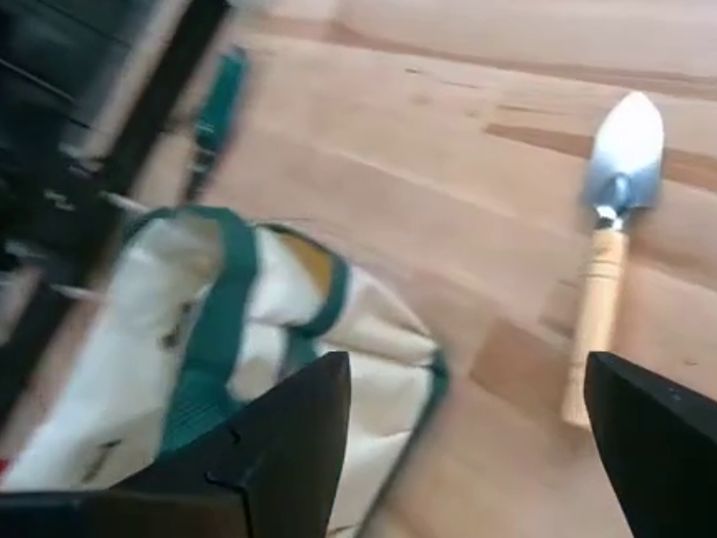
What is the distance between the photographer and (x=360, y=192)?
0.385 metres

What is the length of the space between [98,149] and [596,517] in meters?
0.677

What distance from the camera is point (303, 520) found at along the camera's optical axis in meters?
0.078

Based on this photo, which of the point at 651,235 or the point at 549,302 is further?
the point at 549,302

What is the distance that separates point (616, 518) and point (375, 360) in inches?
4.90

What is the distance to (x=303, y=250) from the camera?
23.5 centimetres

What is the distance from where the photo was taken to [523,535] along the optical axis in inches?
9.41

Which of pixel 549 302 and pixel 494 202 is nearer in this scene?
pixel 549 302

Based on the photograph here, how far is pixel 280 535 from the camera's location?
0.229 ft

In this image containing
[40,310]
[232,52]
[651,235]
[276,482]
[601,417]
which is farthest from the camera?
[40,310]

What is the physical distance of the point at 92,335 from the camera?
26.8cm

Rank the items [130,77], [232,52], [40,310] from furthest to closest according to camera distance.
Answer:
[130,77]
[40,310]
[232,52]

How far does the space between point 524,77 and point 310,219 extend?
0.182m

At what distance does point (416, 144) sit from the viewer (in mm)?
365

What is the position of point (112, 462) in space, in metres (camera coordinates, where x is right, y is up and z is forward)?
(-0.118, -0.094, 0.275)

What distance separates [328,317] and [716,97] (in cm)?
21.3

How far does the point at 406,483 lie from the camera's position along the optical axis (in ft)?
0.944

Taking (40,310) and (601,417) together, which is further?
(40,310)

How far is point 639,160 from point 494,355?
12.3 cm

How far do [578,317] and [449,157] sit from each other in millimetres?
138

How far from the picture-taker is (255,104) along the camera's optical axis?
0.514m

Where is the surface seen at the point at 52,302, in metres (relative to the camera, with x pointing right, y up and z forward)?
(-0.323, -0.036, 0.616)

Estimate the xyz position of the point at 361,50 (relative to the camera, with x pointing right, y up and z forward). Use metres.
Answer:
(0.004, 0.175, 0.438)
